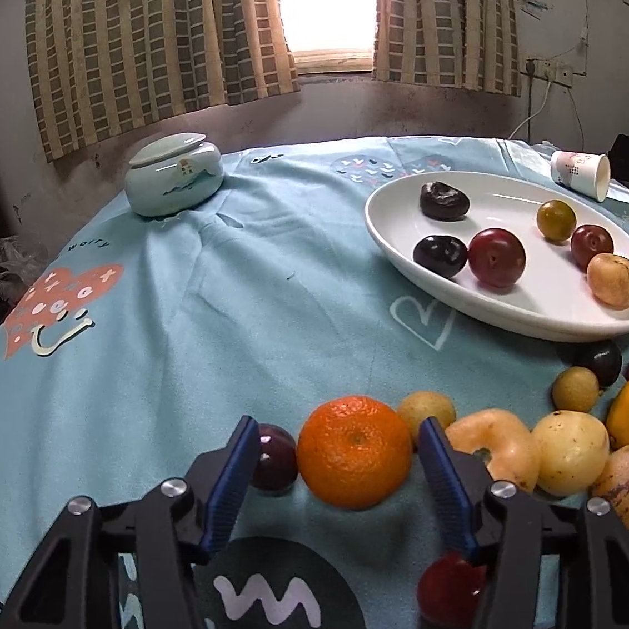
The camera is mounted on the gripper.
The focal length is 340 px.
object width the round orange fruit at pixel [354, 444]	0.043 meters.
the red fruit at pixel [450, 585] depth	0.084 meters.
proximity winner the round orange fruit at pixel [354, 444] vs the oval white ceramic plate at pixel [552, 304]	The round orange fruit.
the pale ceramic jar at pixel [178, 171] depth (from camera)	0.338 meters.
